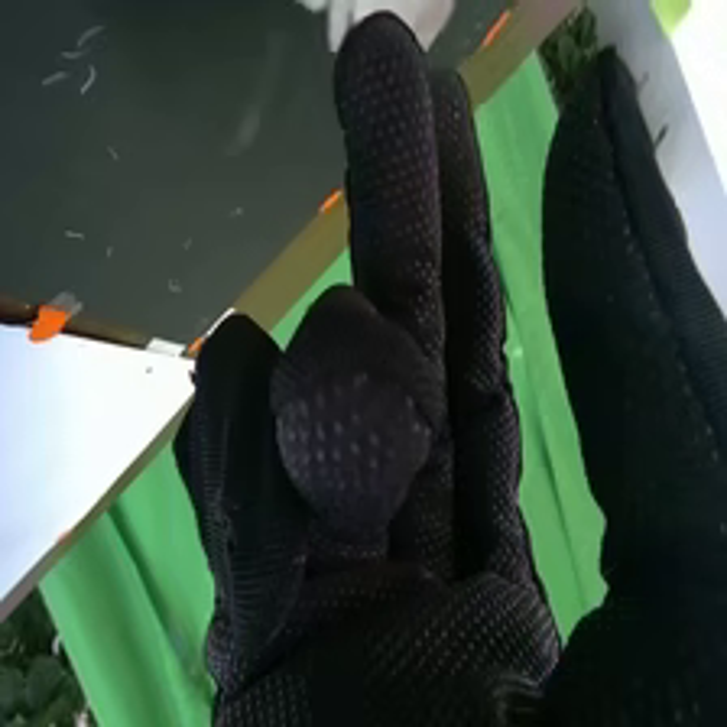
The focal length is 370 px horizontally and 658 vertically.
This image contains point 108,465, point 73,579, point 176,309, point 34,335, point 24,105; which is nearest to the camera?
point 24,105

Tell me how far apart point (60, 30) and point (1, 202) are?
3.7cm

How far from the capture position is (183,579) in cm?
126.1

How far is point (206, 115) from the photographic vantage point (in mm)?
130

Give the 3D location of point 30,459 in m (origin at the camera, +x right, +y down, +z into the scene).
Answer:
(-0.179, 0.030, 0.194)

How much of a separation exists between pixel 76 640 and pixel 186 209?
141.4 centimetres

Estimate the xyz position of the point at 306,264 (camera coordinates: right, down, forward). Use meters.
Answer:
(-0.054, -0.049, 0.330)

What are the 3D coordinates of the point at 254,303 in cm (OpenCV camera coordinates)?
(-9.1, -2.6, 29.5)

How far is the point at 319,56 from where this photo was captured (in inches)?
6.11

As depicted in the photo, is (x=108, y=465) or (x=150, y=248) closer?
(x=150, y=248)

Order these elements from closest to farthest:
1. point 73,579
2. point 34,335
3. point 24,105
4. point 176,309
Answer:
point 24,105 → point 34,335 → point 176,309 → point 73,579

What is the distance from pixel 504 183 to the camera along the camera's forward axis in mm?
1283

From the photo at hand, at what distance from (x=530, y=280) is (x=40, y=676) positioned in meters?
2.953

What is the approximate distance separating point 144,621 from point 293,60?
141.6 cm

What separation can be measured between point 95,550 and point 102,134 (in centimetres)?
142.5

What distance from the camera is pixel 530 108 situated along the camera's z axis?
131.2 cm

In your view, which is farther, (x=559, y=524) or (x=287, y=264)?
(x=559, y=524)

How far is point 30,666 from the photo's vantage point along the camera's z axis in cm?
218.0

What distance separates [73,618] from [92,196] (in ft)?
4.680

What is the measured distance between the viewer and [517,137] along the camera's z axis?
1300 millimetres

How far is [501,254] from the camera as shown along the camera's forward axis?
1263 millimetres

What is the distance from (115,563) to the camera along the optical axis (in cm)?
122.0

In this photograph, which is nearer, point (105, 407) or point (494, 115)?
point (105, 407)
